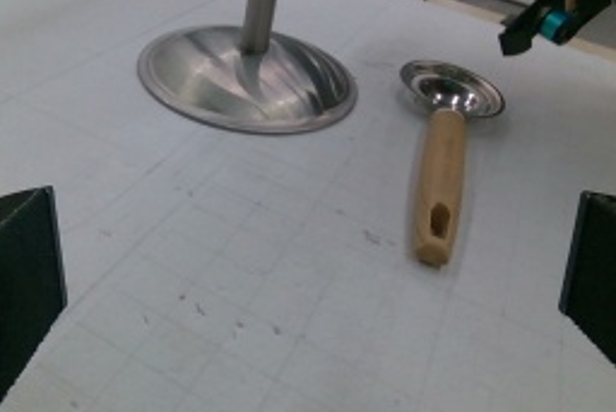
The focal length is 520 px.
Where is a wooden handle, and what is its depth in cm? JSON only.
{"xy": [441, 167], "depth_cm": 28.0}
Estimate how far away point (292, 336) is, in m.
0.201
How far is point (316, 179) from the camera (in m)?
0.281
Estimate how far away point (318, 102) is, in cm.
33.7
